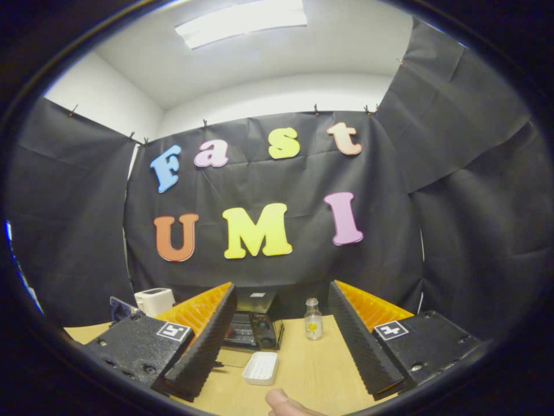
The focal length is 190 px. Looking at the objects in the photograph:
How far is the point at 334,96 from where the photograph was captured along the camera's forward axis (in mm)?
1429

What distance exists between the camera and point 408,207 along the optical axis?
0.836m

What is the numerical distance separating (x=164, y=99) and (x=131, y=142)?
52.62 inches

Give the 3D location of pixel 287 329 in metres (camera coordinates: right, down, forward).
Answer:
(0.043, 0.584, 0.631)

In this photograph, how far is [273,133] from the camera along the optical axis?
3.711 feet

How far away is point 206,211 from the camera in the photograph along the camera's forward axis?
1.006 m

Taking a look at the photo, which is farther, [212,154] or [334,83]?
[334,83]

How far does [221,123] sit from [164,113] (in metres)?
1.357

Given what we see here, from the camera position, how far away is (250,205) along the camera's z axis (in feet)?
3.285

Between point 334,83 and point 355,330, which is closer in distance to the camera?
point 355,330

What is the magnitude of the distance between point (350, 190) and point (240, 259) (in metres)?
0.718

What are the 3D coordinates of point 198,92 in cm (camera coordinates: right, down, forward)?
(-97.6, -162.3, 169.8)

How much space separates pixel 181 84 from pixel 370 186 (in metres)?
2.357

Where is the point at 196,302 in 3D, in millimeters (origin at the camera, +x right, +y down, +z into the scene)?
(-57, 75, 105)

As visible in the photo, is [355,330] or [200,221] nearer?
[355,330]

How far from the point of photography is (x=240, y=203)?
1.008 m

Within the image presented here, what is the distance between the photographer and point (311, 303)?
0.529 meters

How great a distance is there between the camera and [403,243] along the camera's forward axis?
79.8cm

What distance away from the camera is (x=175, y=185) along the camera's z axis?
1.056m

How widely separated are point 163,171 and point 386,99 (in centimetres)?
158.5

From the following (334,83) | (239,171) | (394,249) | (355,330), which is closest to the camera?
(355,330)

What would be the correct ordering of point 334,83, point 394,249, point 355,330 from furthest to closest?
point 334,83
point 394,249
point 355,330

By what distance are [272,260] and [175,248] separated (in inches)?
22.51
